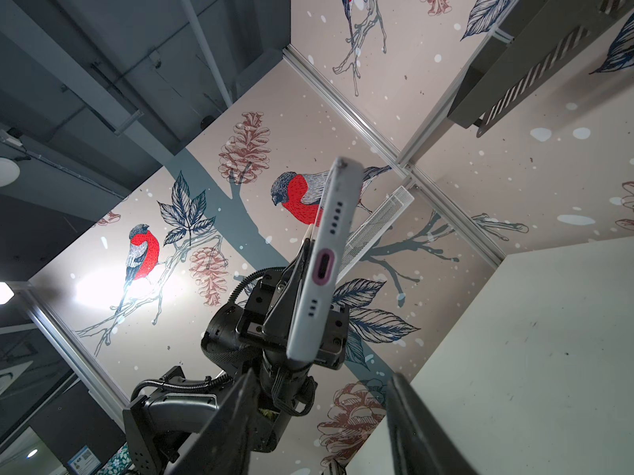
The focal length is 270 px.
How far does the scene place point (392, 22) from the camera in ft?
1.894

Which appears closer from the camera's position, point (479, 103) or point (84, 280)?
point (479, 103)

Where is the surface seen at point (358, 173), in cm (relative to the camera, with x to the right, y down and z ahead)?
(1.4, -2.0, 8.7)

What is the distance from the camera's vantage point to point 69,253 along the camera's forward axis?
0.781 m

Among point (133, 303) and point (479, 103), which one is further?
point (133, 303)

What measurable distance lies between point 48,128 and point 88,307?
2.573m

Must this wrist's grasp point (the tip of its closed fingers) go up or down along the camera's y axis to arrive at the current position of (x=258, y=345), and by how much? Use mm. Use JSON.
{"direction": "down", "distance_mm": 43}

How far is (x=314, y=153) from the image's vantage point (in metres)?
0.869

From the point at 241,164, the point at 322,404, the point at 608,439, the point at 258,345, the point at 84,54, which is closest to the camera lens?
the point at 258,345

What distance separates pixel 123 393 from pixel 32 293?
36.0cm

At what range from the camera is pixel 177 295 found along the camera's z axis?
78.6cm

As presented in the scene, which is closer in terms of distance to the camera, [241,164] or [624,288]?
[624,288]

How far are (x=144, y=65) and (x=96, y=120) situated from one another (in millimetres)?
680

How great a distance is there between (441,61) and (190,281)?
0.824 metres

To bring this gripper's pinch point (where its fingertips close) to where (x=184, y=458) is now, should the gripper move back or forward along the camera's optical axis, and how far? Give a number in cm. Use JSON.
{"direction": "back", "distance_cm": 3.4}

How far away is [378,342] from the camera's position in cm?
79.1

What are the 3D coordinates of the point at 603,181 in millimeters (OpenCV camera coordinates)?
(520, -96, 473)

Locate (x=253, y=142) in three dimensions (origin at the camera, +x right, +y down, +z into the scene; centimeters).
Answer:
(-20.6, -29.0, 86.6)

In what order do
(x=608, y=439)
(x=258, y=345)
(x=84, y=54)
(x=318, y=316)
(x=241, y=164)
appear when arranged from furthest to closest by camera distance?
(x=84, y=54)
(x=241, y=164)
(x=608, y=439)
(x=258, y=345)
(x=318, y=316)

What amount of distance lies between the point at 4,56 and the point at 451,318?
124.05 inches

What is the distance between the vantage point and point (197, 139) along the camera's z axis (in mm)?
861

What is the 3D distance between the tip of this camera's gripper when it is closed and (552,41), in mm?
380

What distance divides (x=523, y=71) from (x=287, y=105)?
71.0 centimetres

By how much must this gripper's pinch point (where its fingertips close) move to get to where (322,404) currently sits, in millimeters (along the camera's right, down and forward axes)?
(15, 390, 663)

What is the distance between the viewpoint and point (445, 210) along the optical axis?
33.11 inches

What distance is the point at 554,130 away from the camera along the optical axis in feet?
1.580

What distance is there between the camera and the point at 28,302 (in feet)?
2.384
